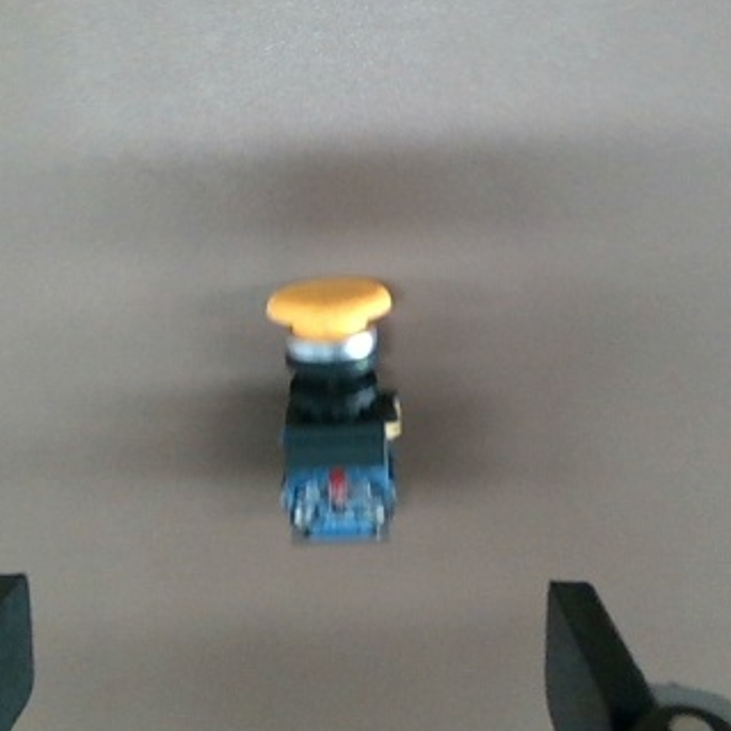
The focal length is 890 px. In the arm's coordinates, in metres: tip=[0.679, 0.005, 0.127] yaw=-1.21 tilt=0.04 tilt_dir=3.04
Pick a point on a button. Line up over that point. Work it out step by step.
Button: pixel (334, 394)
Spot straight below the gripper: (323, 421)
Error right in the image ≈ 0.003 m
Error up in the image ≈ 0.007 m
Image right, in the arm's axes = (cos(yaw), sin(yaw)) = (cos(-1.21), sin(-1.21)) = (0.353, -0.936)
Image up, in the arm's axes = (-sin(yaw), cos(yaw)) = (0.936, 0.353)
Move = error right * image right + error up * image up = 0.003 * (0.353, -0.936) + 0.007 * (0.936, 0.353) = (0.008, 0.000) m
Goal = tip + move = (0.679, 0.005) + (0.008, 0.000) = (0.687, 0.005) m
Distance to move = sqrt(0.008^2 + 0.000^2) = 0.008 m
Lined up to begin with (within 0.02 m)? 0.008 < 0.02, so yes
